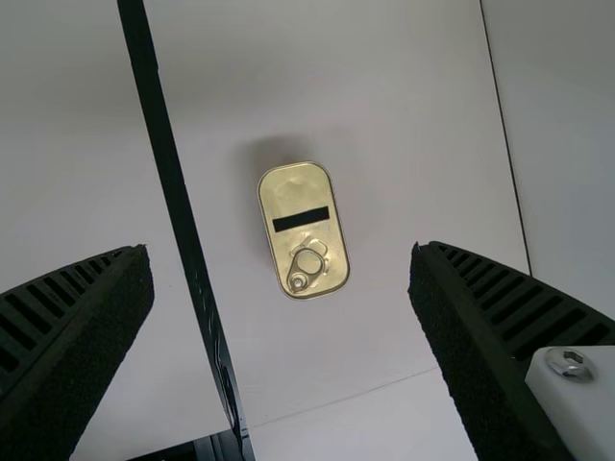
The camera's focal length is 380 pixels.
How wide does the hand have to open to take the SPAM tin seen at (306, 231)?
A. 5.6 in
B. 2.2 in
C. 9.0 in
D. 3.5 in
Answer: B
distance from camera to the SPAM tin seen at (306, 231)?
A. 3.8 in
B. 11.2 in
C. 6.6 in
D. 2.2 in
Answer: B
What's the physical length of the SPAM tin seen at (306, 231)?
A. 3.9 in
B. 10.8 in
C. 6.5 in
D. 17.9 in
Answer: A
